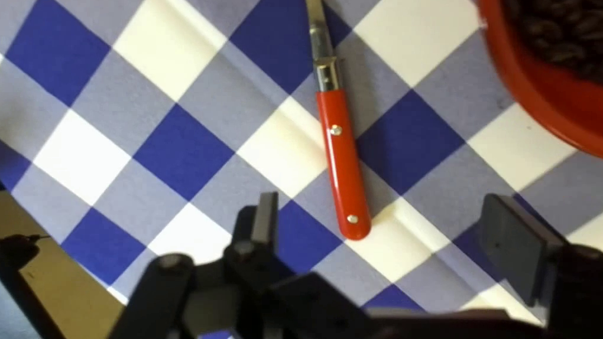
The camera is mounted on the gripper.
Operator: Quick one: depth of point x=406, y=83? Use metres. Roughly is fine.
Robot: ~0.21 metres
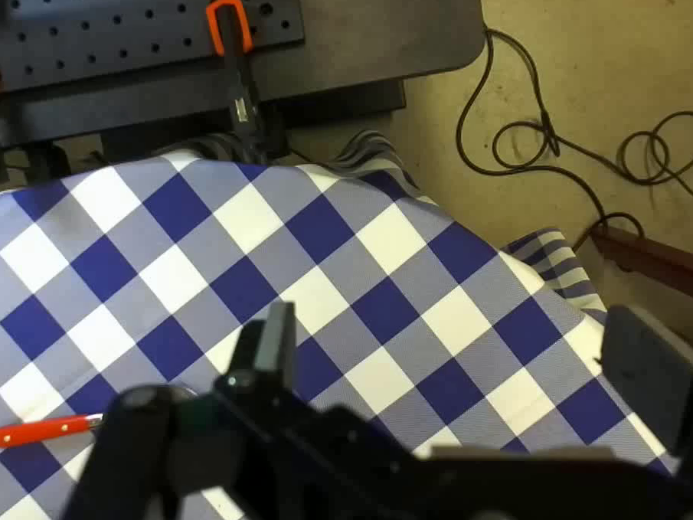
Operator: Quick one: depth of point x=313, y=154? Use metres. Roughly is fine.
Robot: ~1.17 metres
